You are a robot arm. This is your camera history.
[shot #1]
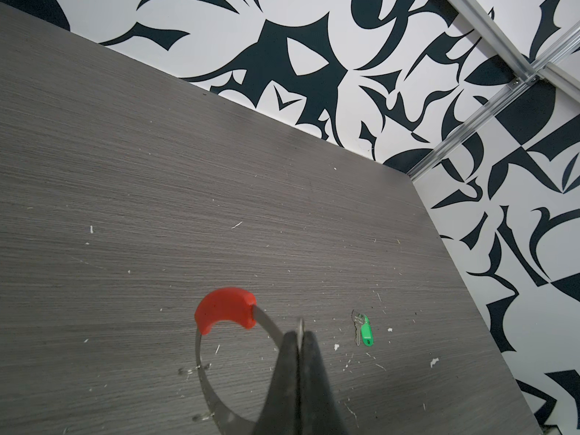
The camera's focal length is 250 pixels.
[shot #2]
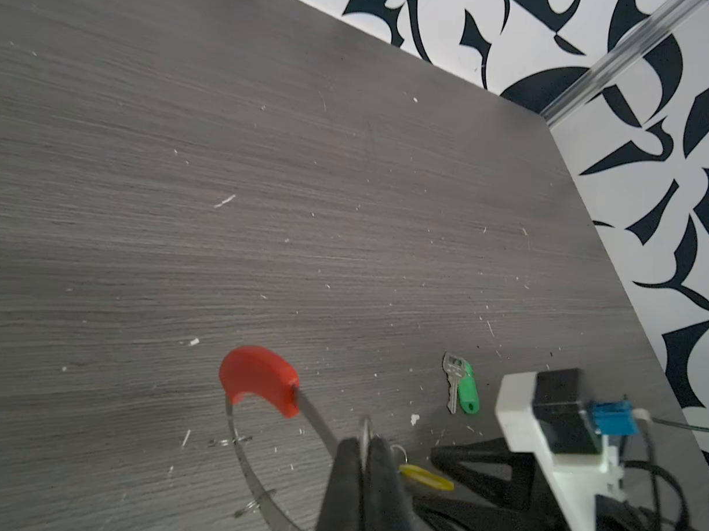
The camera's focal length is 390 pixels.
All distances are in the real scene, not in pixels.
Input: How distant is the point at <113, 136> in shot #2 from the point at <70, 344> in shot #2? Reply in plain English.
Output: I'd say 15.6cm.
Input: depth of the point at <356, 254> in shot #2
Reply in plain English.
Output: Close to 38.9cm.
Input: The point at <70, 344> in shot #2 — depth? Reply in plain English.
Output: Looks like 24.2cm.
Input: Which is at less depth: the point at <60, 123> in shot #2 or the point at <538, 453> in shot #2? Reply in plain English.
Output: the point at <538, 453> in shot #2
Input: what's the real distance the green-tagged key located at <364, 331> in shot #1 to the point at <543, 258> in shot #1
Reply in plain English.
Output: My estimate is 55.6cm.
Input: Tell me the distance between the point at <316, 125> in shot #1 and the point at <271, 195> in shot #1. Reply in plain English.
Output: That's roughly 33.9cm.
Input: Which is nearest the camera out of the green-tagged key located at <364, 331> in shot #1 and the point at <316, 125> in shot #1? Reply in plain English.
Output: The green-tagged key located at <364, 331> in shot #1 sits closer.
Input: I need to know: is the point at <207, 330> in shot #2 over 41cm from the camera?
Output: nope
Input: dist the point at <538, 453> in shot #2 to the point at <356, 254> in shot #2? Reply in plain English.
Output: The distance is about 22.8cm.
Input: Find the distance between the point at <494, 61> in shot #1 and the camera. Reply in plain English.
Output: Somewhere near 64.1cm.
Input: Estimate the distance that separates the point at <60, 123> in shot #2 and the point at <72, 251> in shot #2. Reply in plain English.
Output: Just about 10.1cm.
